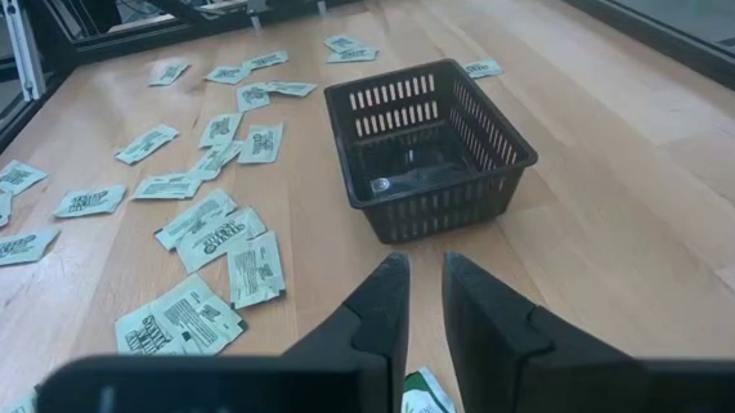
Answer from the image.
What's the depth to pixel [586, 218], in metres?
Estimated at 0.27 metres.
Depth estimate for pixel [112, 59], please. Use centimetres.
I'd say 67 centimetres.
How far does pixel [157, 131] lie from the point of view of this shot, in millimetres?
About 460 millimetres.
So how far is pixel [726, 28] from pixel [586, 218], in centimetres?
About 249 centimetres, straight-line.
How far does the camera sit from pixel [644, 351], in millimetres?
Maybe 203 millimetres.
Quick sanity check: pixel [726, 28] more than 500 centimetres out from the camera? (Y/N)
N
